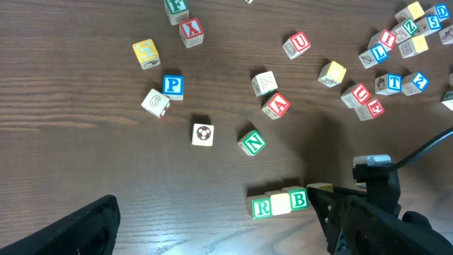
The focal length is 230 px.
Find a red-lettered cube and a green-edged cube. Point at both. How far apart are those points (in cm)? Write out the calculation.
Red-lettered cube: pixel (277, 105), depth ≈ 36.7 cm
Green-edged cube: pixel (252, 142), depth ≈ 35.3 cm
Gap in the image plane ≈ 7.2 cm
Depth gap = 36.7 − 35.3 = 1.4 cm
Total distance = √(gap in the image plane² + depth gap²) = √(7.2² + 1.4²) = 7.3 cm
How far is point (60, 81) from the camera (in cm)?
34.0
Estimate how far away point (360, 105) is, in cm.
40.7
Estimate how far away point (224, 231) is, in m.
0.358
